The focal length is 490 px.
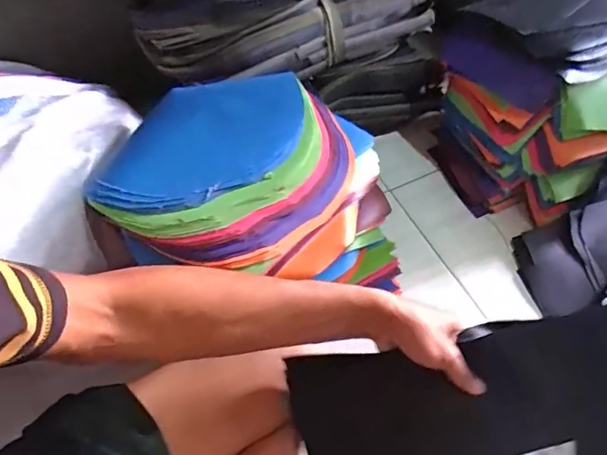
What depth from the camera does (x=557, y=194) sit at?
686 millimetres

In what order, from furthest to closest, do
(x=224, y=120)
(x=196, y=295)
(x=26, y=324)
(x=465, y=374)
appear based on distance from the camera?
1. (x=224, y=120)
2. (x=465, y=374)
3. (x=196, y=295)
4. (x=26, y=324)

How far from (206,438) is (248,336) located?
13.8 cm

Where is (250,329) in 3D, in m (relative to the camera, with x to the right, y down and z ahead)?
(-0.045, 0.088, 0.429)

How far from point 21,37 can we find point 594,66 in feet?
2.52

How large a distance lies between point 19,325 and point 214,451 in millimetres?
269

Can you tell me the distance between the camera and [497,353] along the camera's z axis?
48.1 centimetres

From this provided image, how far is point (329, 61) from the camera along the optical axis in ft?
2.40

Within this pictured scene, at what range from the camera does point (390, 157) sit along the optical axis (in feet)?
2.66

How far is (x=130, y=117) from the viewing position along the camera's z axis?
0.69 metres

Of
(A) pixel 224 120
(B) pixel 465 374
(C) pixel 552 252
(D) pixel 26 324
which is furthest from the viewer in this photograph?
(C) pixel 552 252

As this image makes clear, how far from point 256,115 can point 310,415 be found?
330 millimetres

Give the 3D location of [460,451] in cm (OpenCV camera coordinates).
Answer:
(16.4, 23.2, 50.3)

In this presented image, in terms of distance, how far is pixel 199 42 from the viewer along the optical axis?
0.69m

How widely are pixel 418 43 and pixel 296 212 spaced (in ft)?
1.41

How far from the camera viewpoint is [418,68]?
28.30 inches

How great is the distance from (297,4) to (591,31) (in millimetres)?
394

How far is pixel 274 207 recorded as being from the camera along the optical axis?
1.691ft

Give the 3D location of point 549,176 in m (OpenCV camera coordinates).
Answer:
(0.355, -0.074, 0.682)

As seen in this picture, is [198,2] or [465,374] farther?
[198,2]

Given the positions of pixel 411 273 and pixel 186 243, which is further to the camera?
pixel 411 273

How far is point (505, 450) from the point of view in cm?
49.9
